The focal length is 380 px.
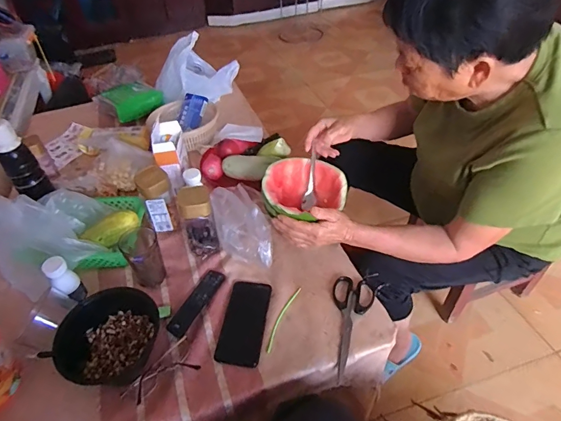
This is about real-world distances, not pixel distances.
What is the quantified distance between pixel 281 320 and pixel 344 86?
182.2cm

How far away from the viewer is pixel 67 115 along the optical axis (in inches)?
50.10

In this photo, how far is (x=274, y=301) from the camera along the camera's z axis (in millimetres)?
716

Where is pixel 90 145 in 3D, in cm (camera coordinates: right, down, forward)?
(-54.8, -18.6, 105.6)

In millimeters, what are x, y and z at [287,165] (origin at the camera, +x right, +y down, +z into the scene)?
(14, -99, 849)

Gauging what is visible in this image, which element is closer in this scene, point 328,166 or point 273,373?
point 273,373

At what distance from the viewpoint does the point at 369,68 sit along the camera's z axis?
100.36 inches

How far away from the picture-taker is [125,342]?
2.080 ft

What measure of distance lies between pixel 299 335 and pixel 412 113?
58.2 centimetres

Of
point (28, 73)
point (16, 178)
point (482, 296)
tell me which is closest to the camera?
point (16, 178)

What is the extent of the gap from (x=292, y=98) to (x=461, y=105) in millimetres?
1611

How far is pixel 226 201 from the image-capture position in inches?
31.67

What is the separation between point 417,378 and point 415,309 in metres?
0.216

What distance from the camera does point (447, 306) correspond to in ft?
3.632

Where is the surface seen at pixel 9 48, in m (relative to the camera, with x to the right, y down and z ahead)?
(-1.116, -0.664, 1.482)

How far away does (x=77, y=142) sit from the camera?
1.088m

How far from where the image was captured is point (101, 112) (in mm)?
1246

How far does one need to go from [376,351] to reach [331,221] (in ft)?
0.769

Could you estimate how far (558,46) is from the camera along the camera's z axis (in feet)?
1.971

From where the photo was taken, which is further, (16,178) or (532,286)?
(532,286)

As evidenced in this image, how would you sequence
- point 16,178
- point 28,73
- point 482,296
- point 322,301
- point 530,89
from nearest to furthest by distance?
point 530,89, point 322,301, point 16,178, point 482,296, point 28,73

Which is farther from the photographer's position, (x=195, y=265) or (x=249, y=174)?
(x=249, y=174)

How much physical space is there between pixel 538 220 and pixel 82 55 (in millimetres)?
2732
